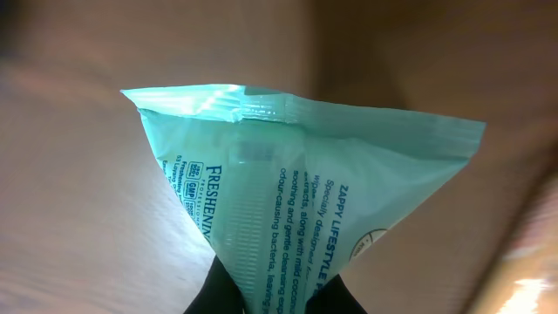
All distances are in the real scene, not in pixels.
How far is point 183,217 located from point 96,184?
6.8 centimetres

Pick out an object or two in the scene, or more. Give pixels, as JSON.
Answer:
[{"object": "packet", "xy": [296, 174]}]

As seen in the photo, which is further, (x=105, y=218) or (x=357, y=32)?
(x=105, y=218)

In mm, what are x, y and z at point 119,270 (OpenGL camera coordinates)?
(-125, -92, -225)

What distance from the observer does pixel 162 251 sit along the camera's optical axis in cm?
21.3

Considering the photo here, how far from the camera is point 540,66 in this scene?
0.474ft

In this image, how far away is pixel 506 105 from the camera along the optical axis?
15.2 centimetres

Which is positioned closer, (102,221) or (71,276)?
(102,221)

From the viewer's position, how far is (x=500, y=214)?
170 millimetres

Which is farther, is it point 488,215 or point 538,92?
point 488,215

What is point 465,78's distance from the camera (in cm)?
15.1

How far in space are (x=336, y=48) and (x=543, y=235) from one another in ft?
0.52

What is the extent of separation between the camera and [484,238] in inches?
6.92

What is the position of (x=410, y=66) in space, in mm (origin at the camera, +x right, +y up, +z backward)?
(73, 48, -153)

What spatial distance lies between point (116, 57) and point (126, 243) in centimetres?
13.6

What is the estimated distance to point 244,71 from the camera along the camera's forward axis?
6.52 inches

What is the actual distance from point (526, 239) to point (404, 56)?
13.3 cm

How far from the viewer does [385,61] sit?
15.4cm
